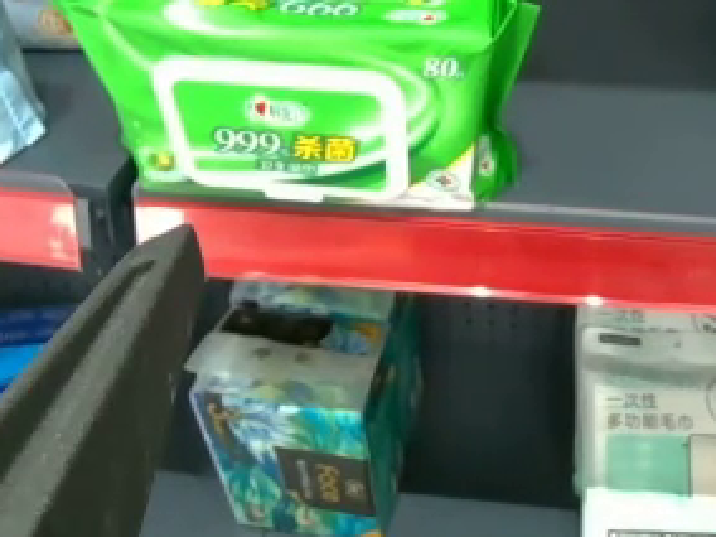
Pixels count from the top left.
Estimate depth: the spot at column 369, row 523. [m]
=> 0.666 m.
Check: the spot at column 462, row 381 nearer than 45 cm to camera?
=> No.
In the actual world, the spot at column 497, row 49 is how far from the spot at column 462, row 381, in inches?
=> 20.0 in.
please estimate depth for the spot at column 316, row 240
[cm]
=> 42.3 cm.
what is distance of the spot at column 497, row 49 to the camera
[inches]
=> 14.0 in.
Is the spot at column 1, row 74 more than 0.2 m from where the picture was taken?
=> Yes.
